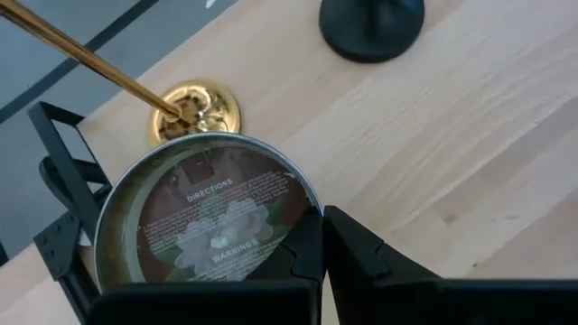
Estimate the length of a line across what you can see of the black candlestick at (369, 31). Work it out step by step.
Actual size ≈ 6.3 cm
Opposite edges: (321, 31), (419, 31)
Size in pixels = 419 - 321 = 98 px
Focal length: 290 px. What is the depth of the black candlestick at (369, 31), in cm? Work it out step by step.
Depth = focal length · actual size / size in pixels = 290 · 6.3 / 98 = 18.6 cm
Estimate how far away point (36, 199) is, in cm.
133.2
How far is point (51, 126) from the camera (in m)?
0.20
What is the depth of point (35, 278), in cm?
33.7
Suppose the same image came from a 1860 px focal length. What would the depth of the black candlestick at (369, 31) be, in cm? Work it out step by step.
Depth = focal length · actual size / size in pixels = 1860 · 6.3 / 98 = 119.6 cm
